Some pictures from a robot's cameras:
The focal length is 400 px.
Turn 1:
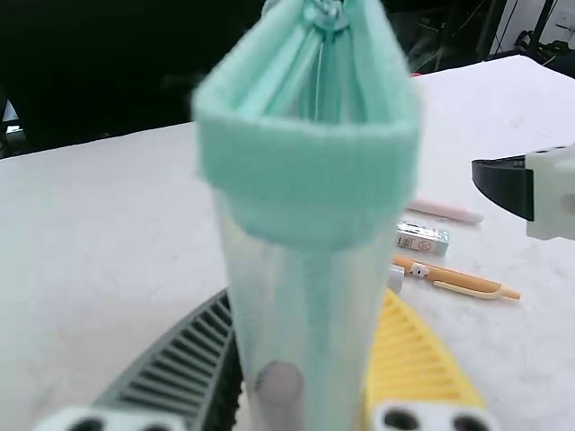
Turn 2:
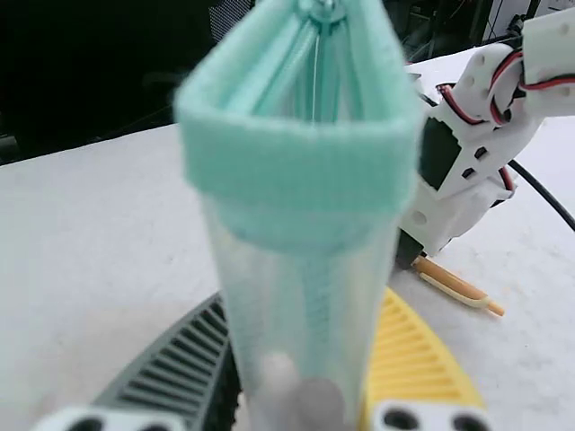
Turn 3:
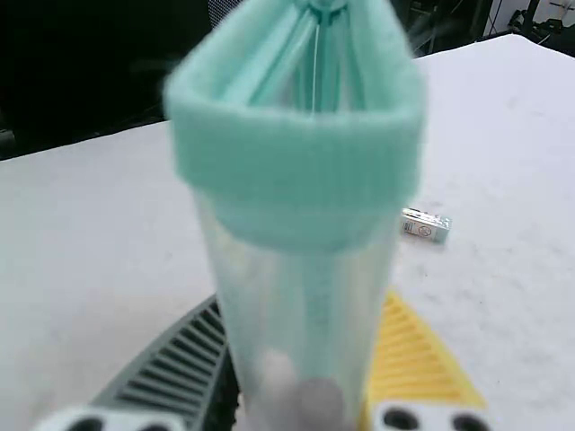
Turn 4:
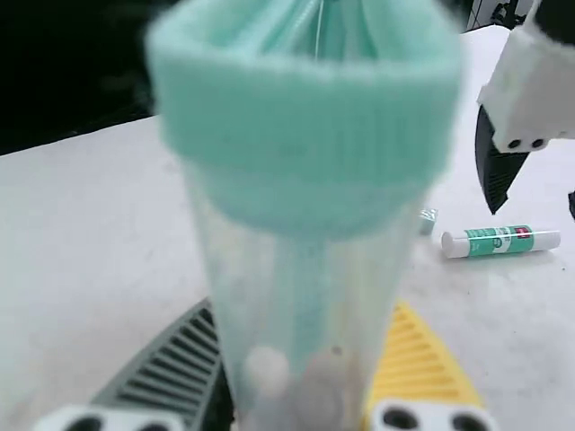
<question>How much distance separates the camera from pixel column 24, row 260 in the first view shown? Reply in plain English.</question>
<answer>314 mm or so.</answer>
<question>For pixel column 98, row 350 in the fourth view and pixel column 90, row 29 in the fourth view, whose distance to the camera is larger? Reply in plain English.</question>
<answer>Pixel column 90, row 29 in the fourth view lies farther out.</answer>
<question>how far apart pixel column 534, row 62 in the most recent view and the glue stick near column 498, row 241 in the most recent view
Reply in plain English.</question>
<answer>Best guess: 160 mm.</answer>
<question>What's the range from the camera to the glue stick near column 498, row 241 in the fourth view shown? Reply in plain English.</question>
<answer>Close to 282 mm.</answer>
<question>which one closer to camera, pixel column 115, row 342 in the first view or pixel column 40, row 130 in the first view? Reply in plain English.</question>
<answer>Pixel column 115, row 342 in the first view, by the look of it.</answer>
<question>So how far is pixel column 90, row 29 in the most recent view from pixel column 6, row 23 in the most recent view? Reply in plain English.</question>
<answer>I get 94 mm.</answer>
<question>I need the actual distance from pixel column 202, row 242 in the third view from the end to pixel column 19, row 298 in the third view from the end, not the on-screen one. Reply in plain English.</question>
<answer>Close to 134 mm.</answer>
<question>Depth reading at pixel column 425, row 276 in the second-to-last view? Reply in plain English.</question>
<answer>Approximately 300 mm.</answer>
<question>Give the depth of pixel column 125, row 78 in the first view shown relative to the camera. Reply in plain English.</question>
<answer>I'd estimate 563 mm.</answer>
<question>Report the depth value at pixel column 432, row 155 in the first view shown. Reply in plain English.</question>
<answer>Maybe 444 mm.</answer>
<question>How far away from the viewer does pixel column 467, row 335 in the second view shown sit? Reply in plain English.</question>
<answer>That's 265 mm.</answer>
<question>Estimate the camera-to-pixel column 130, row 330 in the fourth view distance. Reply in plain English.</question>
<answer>That's 267 mm.</answer>
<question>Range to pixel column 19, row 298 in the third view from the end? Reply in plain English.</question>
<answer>Its depth is about 292 mm.</answer>
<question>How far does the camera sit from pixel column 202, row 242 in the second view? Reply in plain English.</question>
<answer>Looks like 327 mm.</answer>
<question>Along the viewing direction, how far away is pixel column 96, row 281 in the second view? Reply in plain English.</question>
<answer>Estimated at 299 mm.</answer>
